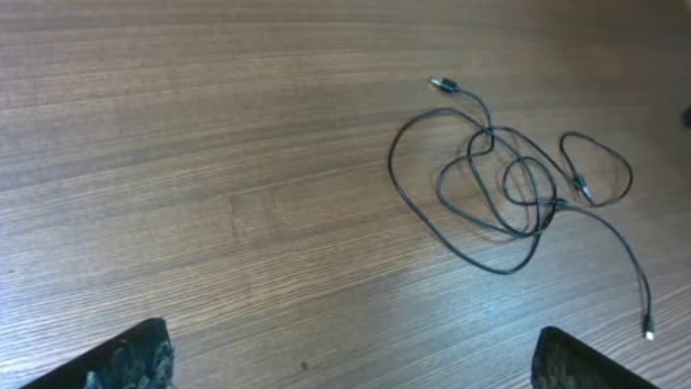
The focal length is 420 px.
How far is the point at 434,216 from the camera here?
1.415 feet

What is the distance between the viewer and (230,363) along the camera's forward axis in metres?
0.321

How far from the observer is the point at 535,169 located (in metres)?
0.505

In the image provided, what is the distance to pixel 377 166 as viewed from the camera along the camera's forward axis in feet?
1.412

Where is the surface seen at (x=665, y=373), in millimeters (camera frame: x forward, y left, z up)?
(458, -359, -201)

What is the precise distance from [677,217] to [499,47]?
339 millimetres

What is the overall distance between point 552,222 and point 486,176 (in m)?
0.096

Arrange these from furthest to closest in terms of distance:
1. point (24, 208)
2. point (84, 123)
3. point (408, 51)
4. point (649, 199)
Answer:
point (649, 199) → point (408, 51) → point (84, 123) → point (24, 208)

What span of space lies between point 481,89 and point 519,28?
15.3cm

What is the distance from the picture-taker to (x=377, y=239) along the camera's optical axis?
40.0 centimetres

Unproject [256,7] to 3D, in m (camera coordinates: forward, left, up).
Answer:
(0.454, 0.096, 0.201)

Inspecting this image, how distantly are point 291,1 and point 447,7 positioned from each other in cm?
22.0

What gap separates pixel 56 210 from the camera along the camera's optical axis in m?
0.321

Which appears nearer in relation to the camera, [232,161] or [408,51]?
[232,161]

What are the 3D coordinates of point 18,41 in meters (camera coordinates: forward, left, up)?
(0.358, 0.273, 0.128)

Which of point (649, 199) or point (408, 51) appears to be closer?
point (408, 51)

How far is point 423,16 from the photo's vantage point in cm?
53.9

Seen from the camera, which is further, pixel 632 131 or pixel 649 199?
pixel 632 131

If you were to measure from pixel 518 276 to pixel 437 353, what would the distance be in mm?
129

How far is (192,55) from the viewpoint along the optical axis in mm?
407

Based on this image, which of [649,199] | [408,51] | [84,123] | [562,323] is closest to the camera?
[84,123]

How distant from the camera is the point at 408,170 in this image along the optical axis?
441 mm

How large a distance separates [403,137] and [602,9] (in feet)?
1.693
